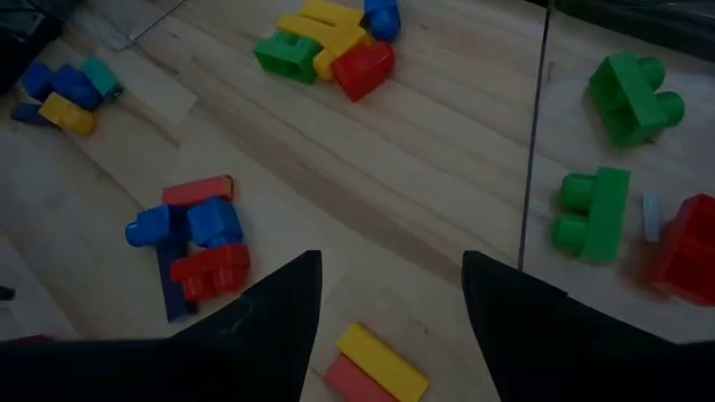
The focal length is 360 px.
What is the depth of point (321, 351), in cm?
30.7
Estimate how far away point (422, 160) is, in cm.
33.1
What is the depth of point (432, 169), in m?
0.33
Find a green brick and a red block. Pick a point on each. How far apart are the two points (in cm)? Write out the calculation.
Green brick: at (639, 112), depth ≈ 26.1 cm
Red block: at (363, 66), depth ≈ 33.8 cm
Difference across the image ≈ 20.9 cm
Depth difference = 33.8 - 26.1 = 7.7 cm
Total distance = sqrt(difference across the image^2 + depth difference^2) = sqrt(20.9^2 + 7.7^2) = 22.3 cm
